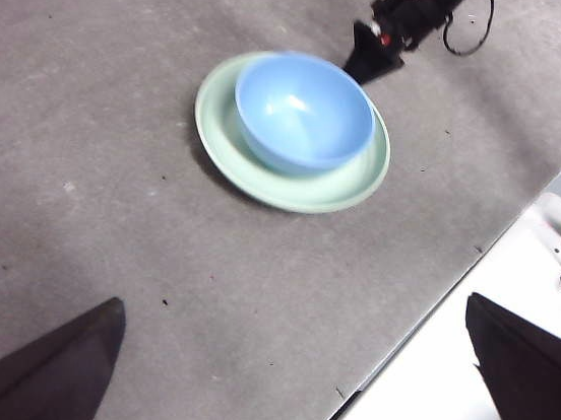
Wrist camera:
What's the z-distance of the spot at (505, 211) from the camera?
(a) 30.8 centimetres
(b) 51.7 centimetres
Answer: (b) 51.7 centimetres
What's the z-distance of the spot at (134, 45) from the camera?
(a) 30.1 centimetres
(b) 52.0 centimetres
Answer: (b) 52.0 centimetres
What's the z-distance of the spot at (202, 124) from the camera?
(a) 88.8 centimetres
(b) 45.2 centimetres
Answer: (b) 45.2 centimetres
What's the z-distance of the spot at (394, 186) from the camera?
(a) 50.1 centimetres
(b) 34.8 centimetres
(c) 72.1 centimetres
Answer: (a) 50.1 centimetres
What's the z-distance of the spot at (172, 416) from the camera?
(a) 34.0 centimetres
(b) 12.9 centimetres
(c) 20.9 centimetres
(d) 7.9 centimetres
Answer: (a) 34.0 centimetres
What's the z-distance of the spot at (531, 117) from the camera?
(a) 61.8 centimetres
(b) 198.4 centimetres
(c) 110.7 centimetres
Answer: (a) 61.8 centimetres
